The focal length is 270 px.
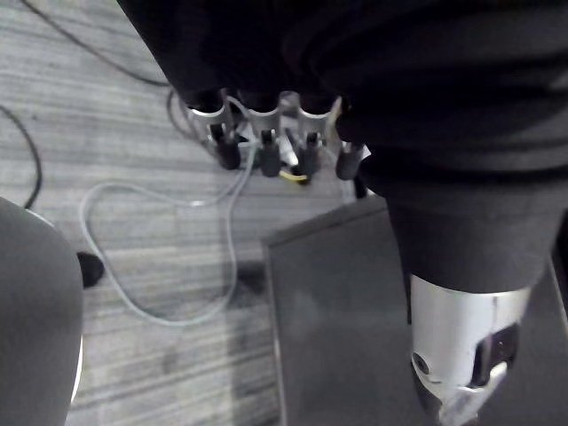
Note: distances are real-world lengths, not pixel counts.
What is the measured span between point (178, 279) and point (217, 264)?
8.9cm

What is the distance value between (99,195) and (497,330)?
655mm

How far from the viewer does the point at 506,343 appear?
0.216ft

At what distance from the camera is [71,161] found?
53.2cm

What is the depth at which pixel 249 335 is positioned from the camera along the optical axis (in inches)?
24.77

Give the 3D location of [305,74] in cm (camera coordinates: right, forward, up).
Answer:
(0.4, 7.3, 4.0)

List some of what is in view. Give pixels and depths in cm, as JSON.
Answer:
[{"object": "floor", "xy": [134, 133], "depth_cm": 59.9}]

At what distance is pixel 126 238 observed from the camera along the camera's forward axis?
54.8 cm

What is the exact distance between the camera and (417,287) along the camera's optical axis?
66 mm

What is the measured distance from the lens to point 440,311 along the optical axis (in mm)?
64

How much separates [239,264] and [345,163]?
0.532m

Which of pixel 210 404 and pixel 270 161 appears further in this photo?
pixel 210 404

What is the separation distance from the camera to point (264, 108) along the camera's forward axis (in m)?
0.127

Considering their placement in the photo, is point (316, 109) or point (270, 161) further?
point (270, 161)

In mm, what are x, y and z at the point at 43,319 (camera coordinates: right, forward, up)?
(-183, 195, -72)

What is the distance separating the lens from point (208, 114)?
0.125 m

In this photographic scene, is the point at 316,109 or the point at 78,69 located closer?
the point at 316,109

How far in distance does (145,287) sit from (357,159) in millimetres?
543
